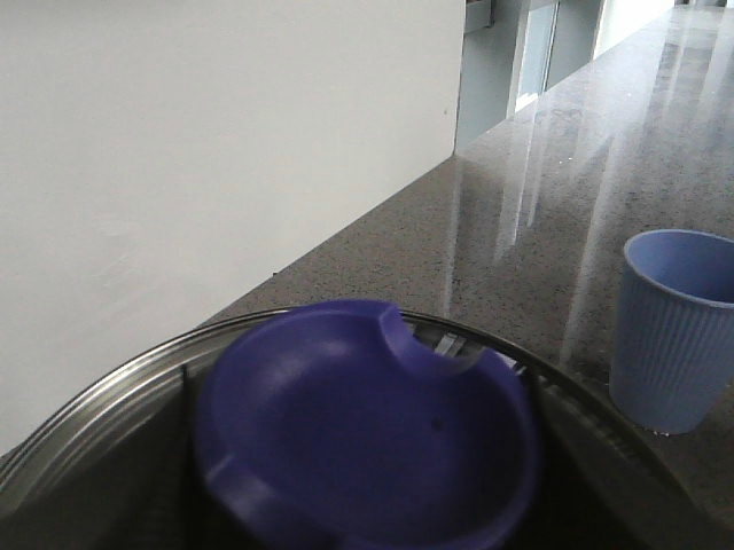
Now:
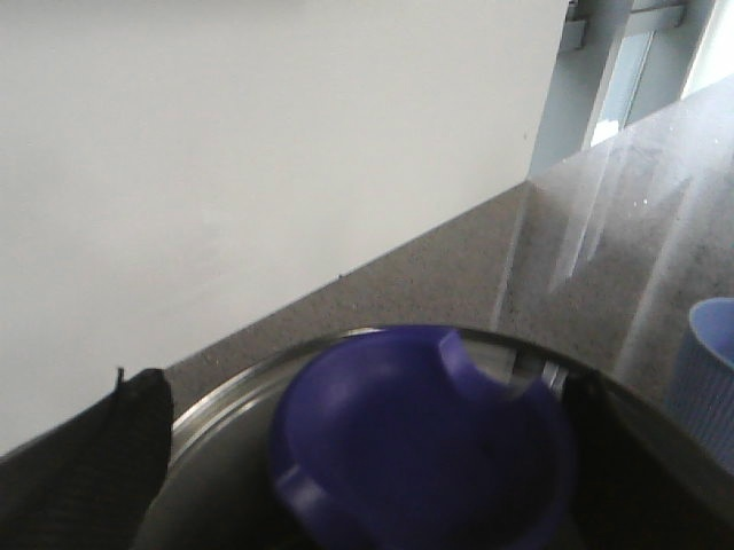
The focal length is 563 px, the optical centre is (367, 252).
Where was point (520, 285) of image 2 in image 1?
[460, 256]
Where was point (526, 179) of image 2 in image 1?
[454, 153]
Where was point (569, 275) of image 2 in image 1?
[513, 239]
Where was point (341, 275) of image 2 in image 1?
[275, 273]
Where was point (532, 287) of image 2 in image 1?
[472, 255]
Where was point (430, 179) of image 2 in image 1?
[354, 162]
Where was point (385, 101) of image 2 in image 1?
[291, 83]
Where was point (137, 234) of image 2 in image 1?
[26, 254]
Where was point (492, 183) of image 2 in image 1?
[420, 161]
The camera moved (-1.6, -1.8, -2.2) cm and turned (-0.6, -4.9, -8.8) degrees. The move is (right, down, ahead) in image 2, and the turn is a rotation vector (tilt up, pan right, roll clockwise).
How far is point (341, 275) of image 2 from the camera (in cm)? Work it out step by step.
Match in image 1: (275, 273)
Lens distortion: small
Without the rotation = (275, 273) rotated by (0.6, 4.9, 8.8) degrees = (322, 256)
Parallax in x = 322 - 341 = -19 px
Pixels from centre = 322 - 367 = -45 px
Depth = (focal length * move right - pixels from centre * move ahead) / parallax = (563 * (-1.6) - (-45) * (-2.2)) / (-19) = (-900.8 - 99) / (-19) = -999.8 / (-19) = 52.6 cm
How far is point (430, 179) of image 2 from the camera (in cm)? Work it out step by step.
Match in image 1: (354, 162)
Lens distortion: small
Without the rotation = (354, 162) rotated by (0.6, 4.9, 8.8) degrees = (416, 158)
Parallax in y = 158 - 179 = -21 px
Pixels from centre = 158 - 252 = -94 px
Depth = (focal length * move down - pixels from centre * move ahead) / parallax = (563 * (-1.8) - (-94) * (-2.2)) / (-21) = (-1013.4 - 206.8) / (-21) = -1220.2 / (-21) = 58.1 cm
